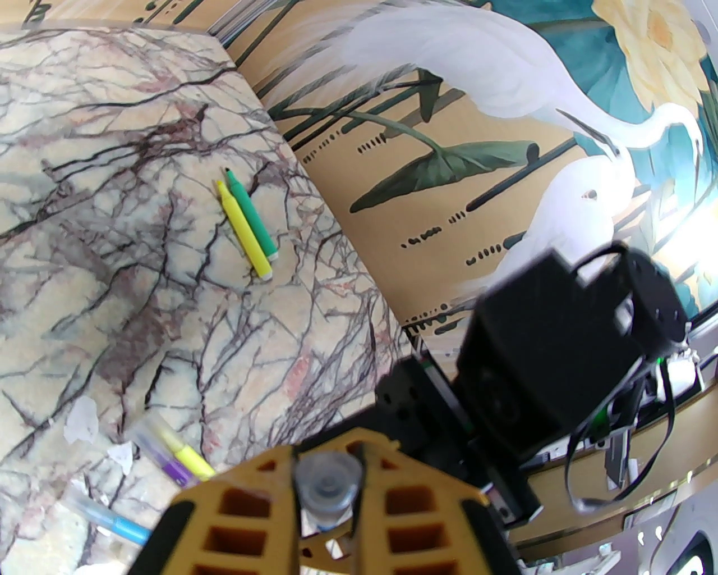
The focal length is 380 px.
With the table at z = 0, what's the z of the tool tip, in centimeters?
18.7 cm.

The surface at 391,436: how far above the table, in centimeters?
18.3 cm.

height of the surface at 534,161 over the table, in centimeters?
35.0 cm.

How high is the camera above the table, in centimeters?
25.2 cm.

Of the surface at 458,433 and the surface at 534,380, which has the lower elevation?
The surface at 458,433.

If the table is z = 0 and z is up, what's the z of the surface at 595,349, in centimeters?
26.3 cm.

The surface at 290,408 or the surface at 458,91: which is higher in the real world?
The surface at 458,91.

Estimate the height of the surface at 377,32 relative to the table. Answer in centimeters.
22.6 cm.

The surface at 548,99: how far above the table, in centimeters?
42.9 cm.

